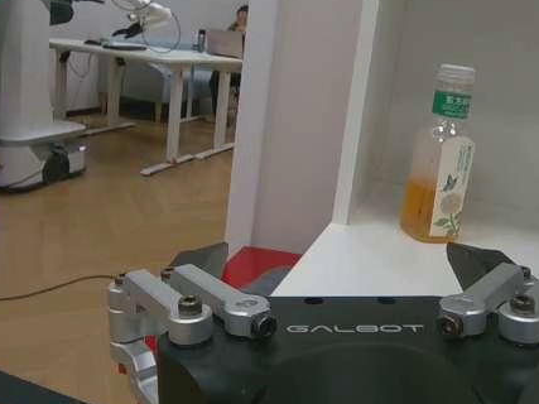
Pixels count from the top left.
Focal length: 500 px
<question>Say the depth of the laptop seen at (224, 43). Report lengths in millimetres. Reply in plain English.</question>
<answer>In this image, the depth of the laptop seen at (224, 43) is roughly 4411 mm.</answer>
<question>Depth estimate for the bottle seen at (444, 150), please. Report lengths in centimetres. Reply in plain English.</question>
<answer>The bottle seen at (444, 150) appears at a camera distance of 54.7 cm.</answer>
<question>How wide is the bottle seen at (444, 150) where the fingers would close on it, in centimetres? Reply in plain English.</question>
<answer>The bottle seen at (444, 150) measures 6.4 cm across.</answer>
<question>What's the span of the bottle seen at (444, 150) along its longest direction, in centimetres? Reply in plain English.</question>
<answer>The estimated length of the bottle seen at (444, 150) is 20.2 cm.</answer>
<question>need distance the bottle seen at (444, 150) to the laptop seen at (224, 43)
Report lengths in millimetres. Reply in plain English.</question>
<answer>The vector from the bottle seen at (444, 150) to the laptop seen at (224, 43) has a length of 4070 mm.</answer>
